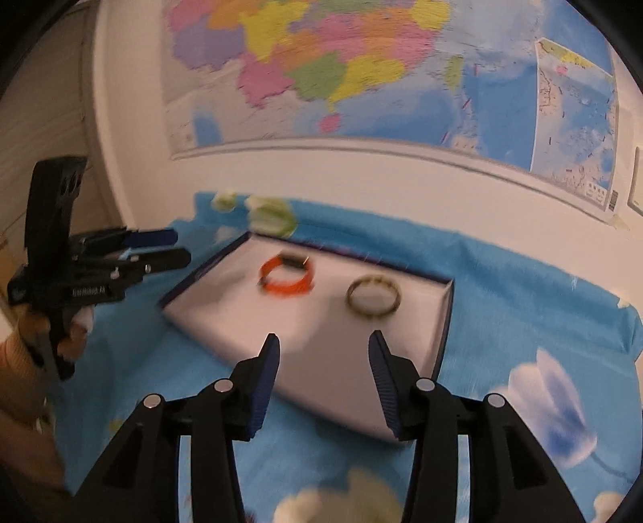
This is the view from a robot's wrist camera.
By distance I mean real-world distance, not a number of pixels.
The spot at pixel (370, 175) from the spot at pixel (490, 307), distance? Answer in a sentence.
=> The estimated distance from the spot at pixel (490, 307) to the spot at pixel (370, 175) is 9.4 inches.
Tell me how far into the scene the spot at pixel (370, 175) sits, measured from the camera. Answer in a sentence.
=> Seen from the camera, the spot at pixel (370, 175) lies at a depth of 12.8 inches.
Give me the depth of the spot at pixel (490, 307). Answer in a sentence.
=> The image puts the spot at pixel (490, 307) at a depth of 9.7 inches.
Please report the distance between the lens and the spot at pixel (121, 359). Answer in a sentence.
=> The camera is separated from the spot at pixel (121, 359) by 8.5 inches.
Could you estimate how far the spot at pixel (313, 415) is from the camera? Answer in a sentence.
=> The scene depth at the spot at pixel (313, 415) is 7.1 inches.
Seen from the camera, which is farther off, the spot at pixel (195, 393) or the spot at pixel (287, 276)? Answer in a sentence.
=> Comparing the spot at pixel (287, 276) and the spot at pixel (195, 393), the more distant object is the spot at pixel (287, 276).
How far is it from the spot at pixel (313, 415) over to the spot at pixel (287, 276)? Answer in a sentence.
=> distance from the spot at pixel (313, 415) to the spot at pixel (287, 276) is roughly 7.1 inches
